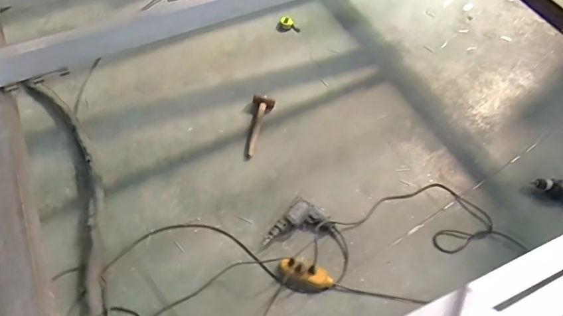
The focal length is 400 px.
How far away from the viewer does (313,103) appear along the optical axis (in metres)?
1.553

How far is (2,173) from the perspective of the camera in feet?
2.716

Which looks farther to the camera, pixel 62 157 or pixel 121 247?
pixel 62 157

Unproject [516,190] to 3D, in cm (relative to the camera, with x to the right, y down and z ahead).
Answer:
(91.6, 12.6, 154.4)

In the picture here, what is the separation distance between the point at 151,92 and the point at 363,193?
0.874 m

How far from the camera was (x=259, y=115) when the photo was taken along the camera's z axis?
1510 millimetres

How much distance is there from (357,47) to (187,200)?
922mm

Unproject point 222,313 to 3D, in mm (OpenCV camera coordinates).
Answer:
(-172, 451, 1146)

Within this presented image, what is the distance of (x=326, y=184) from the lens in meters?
1.405

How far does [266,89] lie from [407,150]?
1.956 ft

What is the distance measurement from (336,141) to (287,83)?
0.311 m

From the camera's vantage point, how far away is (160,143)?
4.660 ft

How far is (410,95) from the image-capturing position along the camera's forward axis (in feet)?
5.381

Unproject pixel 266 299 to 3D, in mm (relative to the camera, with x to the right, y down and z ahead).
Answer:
(-44, 422, 1177)

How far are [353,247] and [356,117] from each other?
1.712 ft

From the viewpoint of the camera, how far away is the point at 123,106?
1435 millimetres

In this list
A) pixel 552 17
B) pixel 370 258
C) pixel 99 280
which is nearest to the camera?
pixel 99 280

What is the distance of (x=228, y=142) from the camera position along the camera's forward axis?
4.830 ft

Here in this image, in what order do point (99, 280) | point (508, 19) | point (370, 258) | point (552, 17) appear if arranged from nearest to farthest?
point (99, 280) → point (370, 258) → point (552, 17) → point (508, 19)

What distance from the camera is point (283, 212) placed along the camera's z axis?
4.305 ft

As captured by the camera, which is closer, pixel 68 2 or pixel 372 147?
pixel 372 147

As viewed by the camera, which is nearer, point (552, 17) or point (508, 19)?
point (552, 17)

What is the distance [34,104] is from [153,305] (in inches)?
33.90
